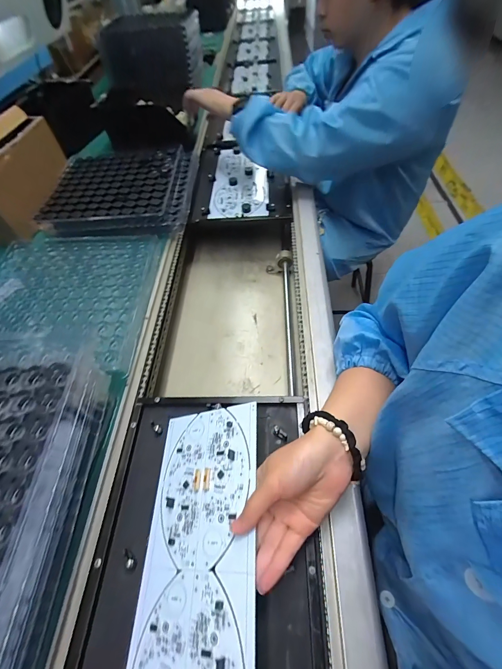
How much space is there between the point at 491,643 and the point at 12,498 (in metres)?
0.373

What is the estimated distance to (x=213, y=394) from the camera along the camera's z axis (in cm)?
55.4

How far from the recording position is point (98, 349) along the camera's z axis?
0.444m

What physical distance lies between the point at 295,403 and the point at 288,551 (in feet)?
0.549

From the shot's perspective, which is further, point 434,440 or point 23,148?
point 23,148

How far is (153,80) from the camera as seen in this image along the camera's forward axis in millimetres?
1145

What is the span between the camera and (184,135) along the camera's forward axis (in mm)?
783

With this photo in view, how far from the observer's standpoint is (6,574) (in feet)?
0.741

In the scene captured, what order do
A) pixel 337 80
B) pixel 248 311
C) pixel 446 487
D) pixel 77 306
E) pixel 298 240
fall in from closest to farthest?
1. pixel 446 487
2. pixel 77 306
3. pixel 298 240
4. pixel 248 311
5. pixel 337 80

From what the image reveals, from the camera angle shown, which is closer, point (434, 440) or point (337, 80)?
point (434, 440)

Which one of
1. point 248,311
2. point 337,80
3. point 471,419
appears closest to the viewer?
point 471,419

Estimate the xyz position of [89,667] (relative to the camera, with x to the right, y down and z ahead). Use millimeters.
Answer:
(-148, 305, 277)

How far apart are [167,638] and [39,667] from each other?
4.56 inches

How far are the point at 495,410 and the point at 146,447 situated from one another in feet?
1.203

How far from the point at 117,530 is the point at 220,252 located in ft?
1.886

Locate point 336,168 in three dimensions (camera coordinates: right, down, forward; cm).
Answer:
(18.6, -36.2, 66.0)

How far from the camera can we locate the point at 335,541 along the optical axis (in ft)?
1.023

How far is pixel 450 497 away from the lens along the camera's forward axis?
0.699ft

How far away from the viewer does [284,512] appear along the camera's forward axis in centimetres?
29.4

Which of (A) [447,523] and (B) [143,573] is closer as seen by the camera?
(A) [447,523]

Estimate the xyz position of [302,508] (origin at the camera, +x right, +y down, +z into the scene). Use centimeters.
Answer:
(4.9, 16.3, 28.4)

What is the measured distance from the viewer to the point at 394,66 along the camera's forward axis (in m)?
0.584

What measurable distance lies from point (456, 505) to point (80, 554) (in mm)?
358
